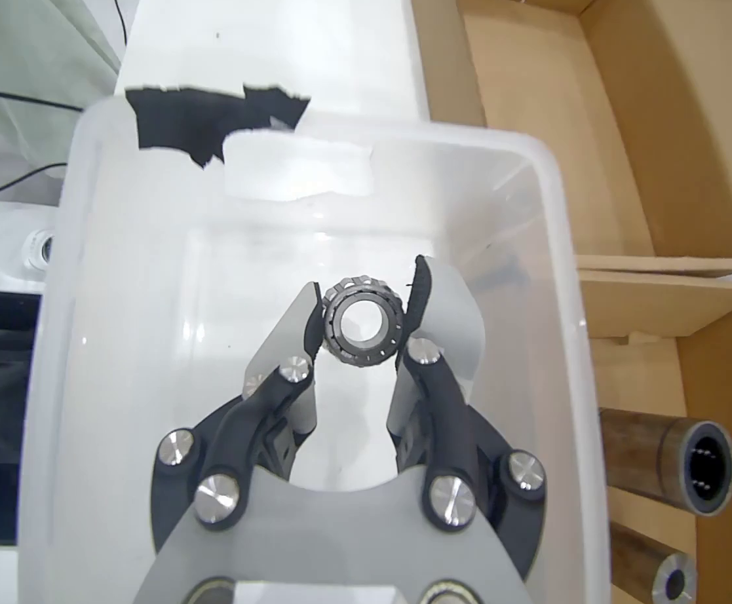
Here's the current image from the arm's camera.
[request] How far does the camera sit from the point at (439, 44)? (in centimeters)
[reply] 22.2
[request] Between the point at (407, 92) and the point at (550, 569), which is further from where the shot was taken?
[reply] point at (407, 92)
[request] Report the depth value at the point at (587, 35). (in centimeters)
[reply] 30.7
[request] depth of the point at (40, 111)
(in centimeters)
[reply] 32.8
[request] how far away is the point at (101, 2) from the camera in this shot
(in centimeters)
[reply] 79.8
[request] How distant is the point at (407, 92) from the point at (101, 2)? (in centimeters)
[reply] 127.6
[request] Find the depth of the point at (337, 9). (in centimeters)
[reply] 25.2
